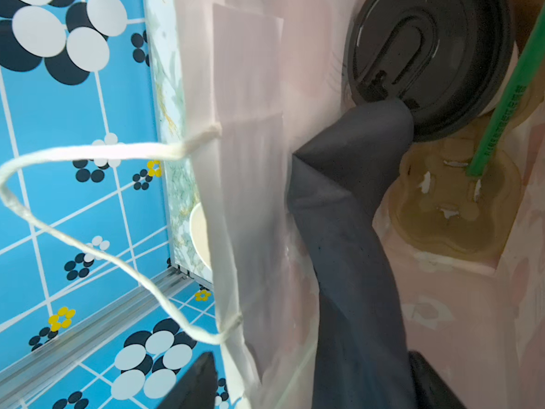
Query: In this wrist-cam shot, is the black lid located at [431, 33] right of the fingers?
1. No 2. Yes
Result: 2. Yes
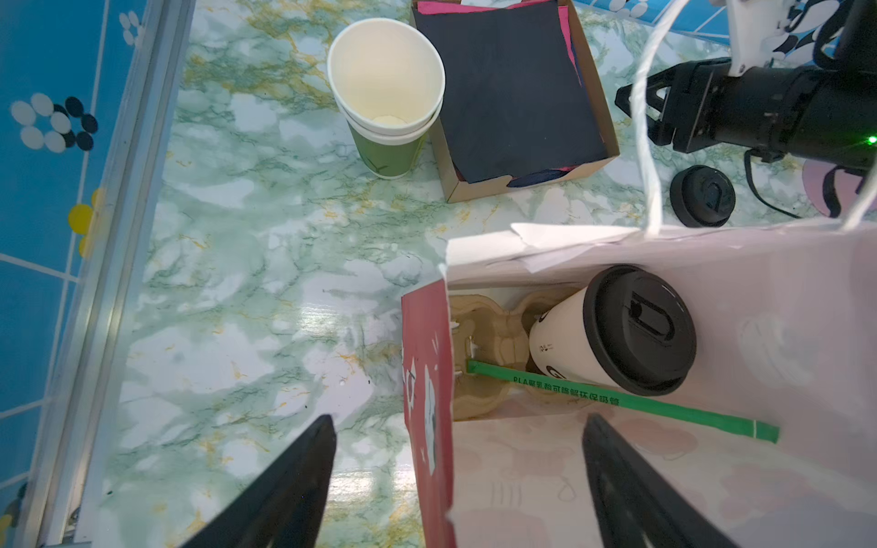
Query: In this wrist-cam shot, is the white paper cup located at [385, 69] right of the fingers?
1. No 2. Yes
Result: 1. No
